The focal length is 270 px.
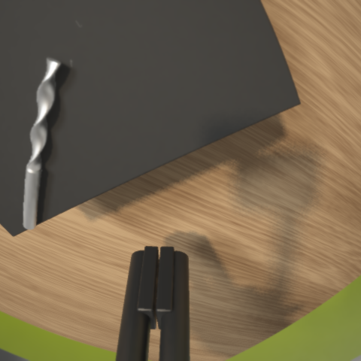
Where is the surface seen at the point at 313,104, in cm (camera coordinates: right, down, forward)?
(6.9, -3.9, 12.6)

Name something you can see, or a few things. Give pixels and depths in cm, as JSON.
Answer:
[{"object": "box", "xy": [107, 94], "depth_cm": 6.9}]

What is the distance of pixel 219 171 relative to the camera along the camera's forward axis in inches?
5.89

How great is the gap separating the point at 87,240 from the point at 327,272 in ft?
0.659

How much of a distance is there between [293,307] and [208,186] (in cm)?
18.2

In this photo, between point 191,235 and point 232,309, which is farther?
point 232,309

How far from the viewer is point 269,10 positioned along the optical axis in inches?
3.99

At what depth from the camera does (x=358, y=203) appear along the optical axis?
16.3 centimetres

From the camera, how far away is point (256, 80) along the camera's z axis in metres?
0.067

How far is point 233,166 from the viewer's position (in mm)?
148

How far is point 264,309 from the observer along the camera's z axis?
0.239 metres

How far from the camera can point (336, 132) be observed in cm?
13.4

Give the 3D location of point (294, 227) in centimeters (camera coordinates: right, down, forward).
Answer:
(7.8, 3.2, 17.5)

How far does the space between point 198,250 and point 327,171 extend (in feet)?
0.329

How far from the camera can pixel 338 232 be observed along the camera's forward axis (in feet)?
0.586

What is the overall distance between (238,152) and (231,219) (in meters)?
0.048
